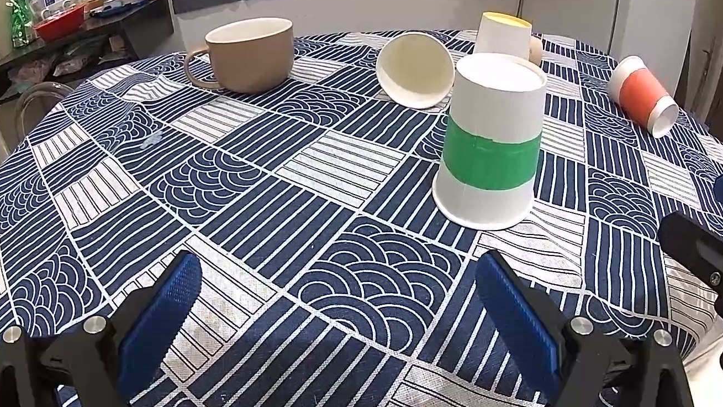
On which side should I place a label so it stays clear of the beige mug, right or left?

right

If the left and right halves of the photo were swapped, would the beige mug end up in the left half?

no

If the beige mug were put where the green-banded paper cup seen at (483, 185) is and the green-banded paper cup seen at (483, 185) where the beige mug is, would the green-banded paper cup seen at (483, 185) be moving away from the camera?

yes

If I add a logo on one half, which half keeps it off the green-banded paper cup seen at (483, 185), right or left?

left

